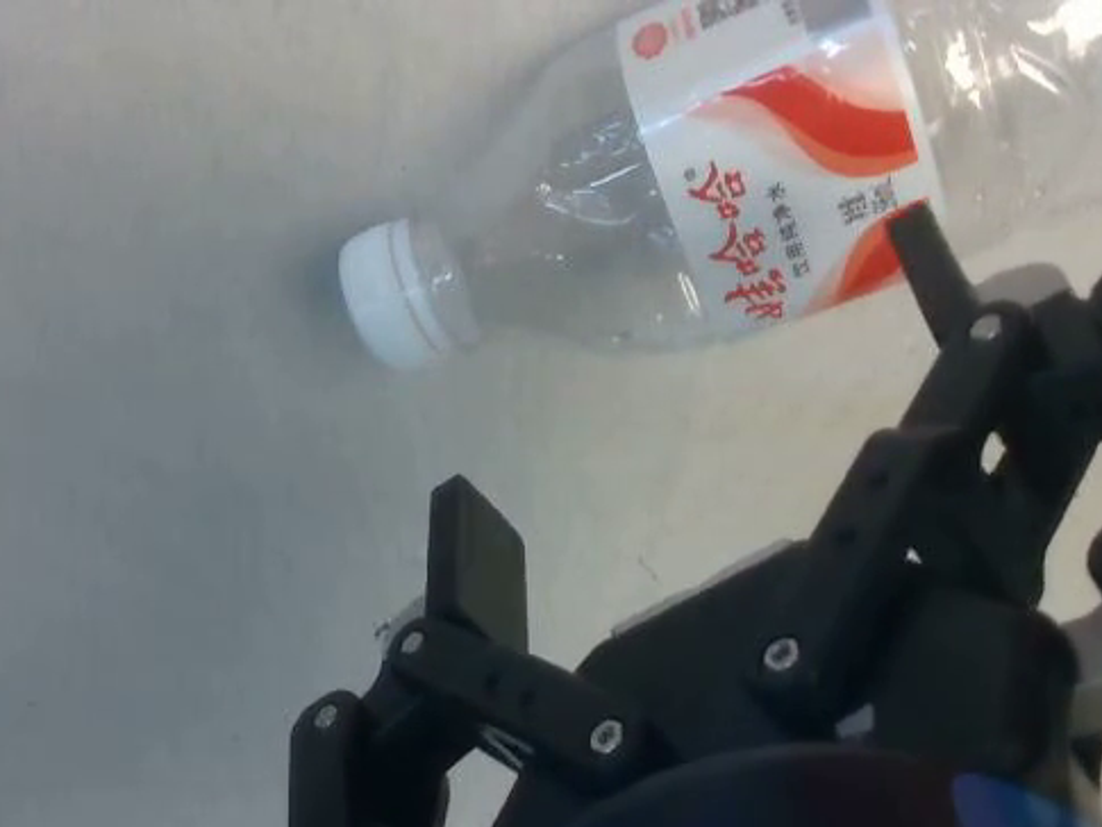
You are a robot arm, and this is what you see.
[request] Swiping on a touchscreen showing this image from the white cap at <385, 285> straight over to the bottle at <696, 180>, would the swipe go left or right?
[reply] right
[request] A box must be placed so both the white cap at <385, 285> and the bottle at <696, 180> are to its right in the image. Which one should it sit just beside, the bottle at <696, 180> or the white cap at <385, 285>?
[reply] the white cap
